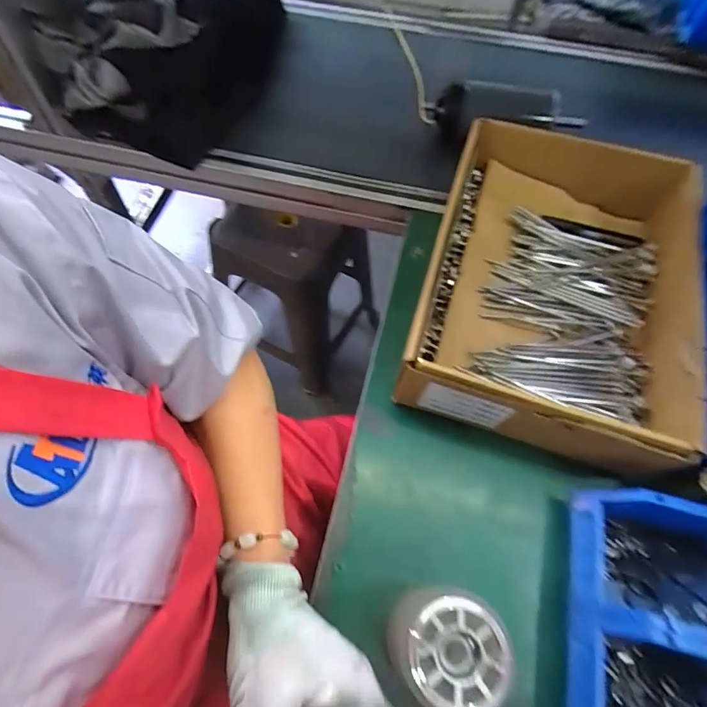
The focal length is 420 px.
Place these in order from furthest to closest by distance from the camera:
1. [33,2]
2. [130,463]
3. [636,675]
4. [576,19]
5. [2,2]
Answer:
[576,19] → [33,2] → [2,2] → [636,675] → [130,463]

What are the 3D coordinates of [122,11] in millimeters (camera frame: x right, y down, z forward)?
(-334, -484, 621)

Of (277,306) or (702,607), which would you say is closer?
(702,607)

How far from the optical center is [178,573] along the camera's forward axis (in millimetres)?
209

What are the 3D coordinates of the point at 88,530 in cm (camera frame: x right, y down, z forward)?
(-11.8, 7.9, 17.3)

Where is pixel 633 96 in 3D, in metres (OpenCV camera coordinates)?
(0.585, -0.537, 0.993)

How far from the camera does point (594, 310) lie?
1.675 ft

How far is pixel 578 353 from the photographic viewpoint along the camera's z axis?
480mm

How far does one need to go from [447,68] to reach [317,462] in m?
0.855

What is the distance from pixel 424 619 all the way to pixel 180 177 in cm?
69.1

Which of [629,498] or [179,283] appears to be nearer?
[179,283]

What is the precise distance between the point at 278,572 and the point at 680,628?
0.317 metres

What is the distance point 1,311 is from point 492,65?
1048mm

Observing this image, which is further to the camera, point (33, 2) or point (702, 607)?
point (33, 2)

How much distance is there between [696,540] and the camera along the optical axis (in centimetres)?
41.2

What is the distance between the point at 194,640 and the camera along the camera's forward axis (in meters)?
0.221

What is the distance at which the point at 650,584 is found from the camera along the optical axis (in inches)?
16.13

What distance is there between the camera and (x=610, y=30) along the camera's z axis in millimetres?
898

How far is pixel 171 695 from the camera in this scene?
0.202 m

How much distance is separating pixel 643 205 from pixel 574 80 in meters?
0.526

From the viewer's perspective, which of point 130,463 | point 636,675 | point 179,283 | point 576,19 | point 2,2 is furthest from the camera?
point 576,19

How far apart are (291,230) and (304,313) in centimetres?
20.6

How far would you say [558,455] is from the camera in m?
0.454
